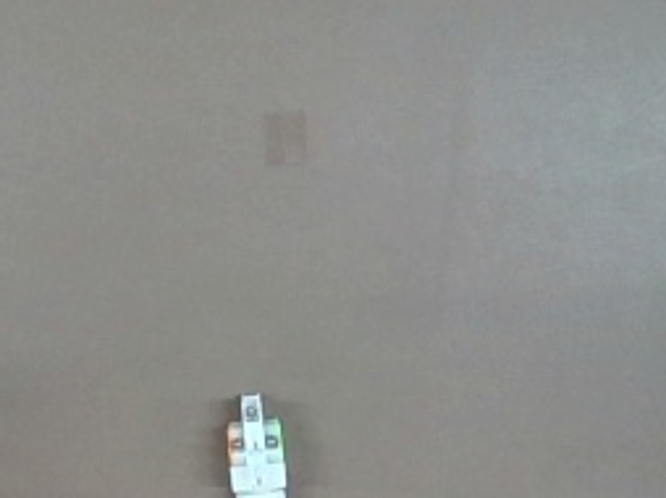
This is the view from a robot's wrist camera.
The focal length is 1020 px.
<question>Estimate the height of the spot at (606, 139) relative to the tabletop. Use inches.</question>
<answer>Its height is 0.0 inches.</answer>
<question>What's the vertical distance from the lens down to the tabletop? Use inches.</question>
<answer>The camera is at 22.7 inches.</answer>
